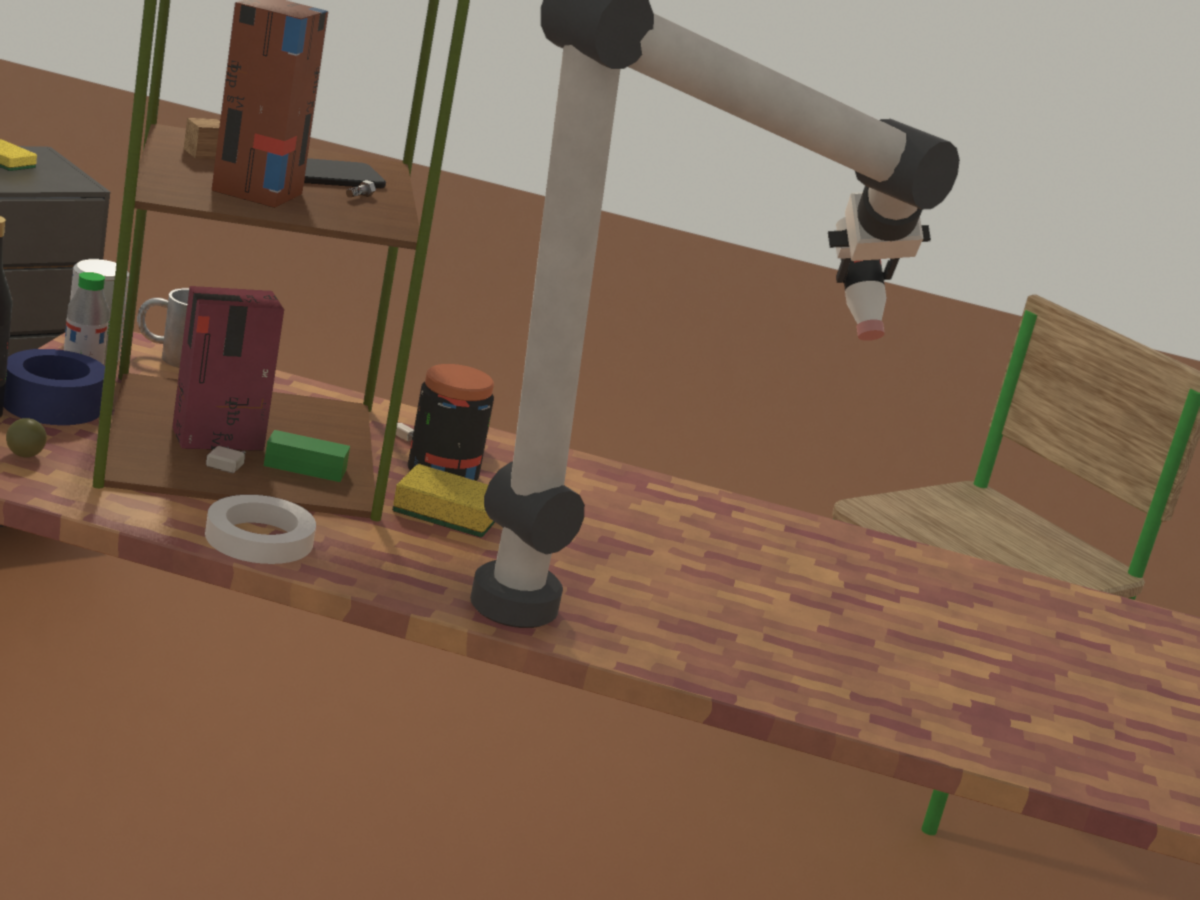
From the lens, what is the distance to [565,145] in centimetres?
174.9

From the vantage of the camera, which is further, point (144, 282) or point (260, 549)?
point (144, 282)

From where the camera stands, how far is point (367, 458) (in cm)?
224.0

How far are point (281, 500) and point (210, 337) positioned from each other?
21.1 centimetres

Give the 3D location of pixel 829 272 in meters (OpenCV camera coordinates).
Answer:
(0.804, -0.622, 6.648)

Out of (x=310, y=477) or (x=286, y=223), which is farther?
(x=310, y=477)

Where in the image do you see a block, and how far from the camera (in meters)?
(306,455), 2.154 meters

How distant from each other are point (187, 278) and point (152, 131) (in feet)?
10.324

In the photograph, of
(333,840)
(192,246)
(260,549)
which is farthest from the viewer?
(192,246)

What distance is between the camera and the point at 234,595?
3654 mm

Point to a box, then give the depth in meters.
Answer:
(227,368), 2.140 meters

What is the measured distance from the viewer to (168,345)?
240.1 centimetres

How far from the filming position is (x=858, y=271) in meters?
2.135

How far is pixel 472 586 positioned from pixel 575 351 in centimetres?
29.0

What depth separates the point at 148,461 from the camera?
6.932ft

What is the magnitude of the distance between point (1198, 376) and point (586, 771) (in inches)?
49.91

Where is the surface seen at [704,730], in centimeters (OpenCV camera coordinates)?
(19.5, 52.3, 353.6)

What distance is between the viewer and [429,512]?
212.7cm

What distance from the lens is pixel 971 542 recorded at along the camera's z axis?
3.418m
